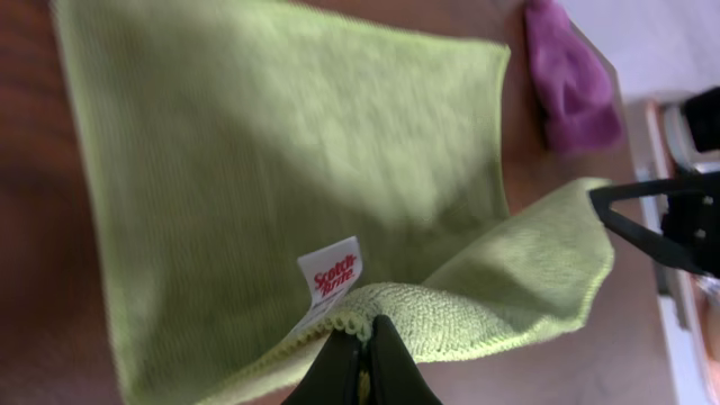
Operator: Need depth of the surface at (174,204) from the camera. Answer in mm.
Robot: 156
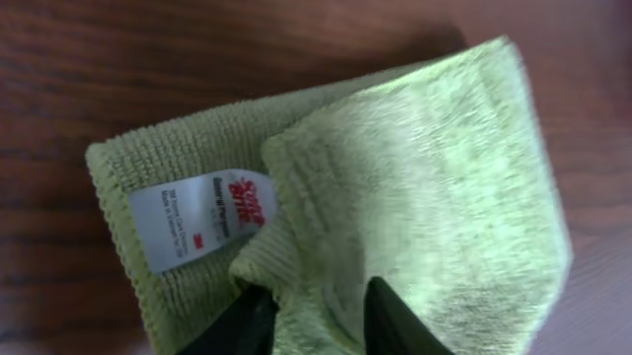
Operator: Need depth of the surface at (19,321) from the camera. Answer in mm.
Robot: 81
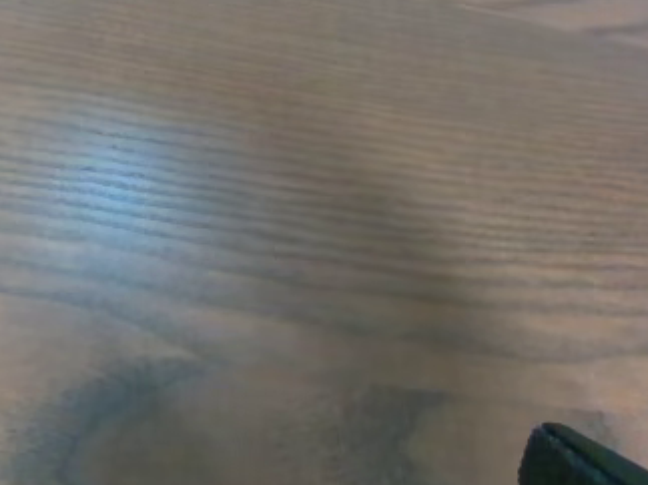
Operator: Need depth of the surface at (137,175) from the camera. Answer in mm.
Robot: 210
